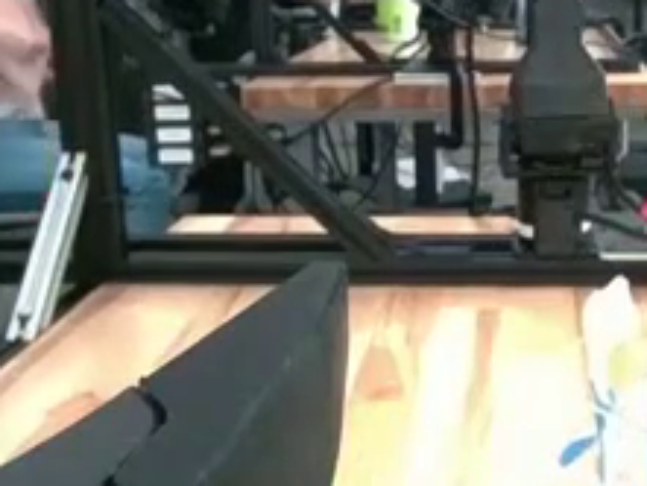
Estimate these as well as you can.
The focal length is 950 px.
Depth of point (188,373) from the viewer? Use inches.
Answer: around 3.2 inches
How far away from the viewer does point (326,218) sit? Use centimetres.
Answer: around 77.0 centimetres
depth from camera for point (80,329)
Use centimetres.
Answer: around 71.6 centimetres
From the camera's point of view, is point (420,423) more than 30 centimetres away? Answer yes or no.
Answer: yes
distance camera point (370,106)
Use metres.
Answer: around 1.760 metres
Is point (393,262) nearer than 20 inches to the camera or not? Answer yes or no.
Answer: no
